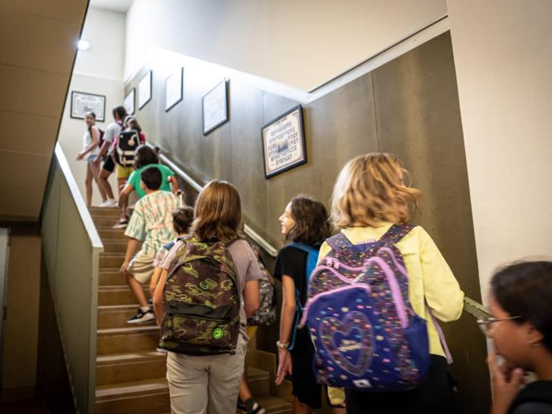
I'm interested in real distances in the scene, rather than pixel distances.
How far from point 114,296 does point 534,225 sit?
11.7ft

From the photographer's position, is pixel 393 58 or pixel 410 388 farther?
pixel 393 58

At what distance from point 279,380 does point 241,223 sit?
0.79 m

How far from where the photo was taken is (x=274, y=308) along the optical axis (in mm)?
3026

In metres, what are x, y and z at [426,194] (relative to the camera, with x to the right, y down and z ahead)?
(0.89, -0.07, 2.59)

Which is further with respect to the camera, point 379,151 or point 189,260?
point 379,151

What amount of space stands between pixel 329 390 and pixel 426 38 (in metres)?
2.08

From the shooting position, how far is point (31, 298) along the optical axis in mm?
5752

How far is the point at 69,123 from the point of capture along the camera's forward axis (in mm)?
8713

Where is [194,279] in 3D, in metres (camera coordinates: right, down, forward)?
(-0.33, 0.29, 1.76)

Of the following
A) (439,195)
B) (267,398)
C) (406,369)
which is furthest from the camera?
(267,398)

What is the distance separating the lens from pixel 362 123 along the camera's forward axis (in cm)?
309

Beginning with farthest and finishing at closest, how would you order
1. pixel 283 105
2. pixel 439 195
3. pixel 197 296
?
pixel 283 105, pixel 439 195, pixel 197 296

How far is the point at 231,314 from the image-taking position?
5.82 feet

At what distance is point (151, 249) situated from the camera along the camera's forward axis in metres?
3.67

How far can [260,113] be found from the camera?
14.6 feet

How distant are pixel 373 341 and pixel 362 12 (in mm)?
2614

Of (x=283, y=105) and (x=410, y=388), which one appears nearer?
(x=410, y=388)

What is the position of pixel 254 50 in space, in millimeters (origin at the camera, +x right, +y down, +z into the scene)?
(-221, -1612, 4490)

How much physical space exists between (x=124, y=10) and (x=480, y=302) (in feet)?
32.7

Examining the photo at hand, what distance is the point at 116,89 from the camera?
9.50 m

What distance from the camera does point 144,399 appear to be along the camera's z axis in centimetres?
293

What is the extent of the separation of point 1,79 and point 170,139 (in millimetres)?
3339
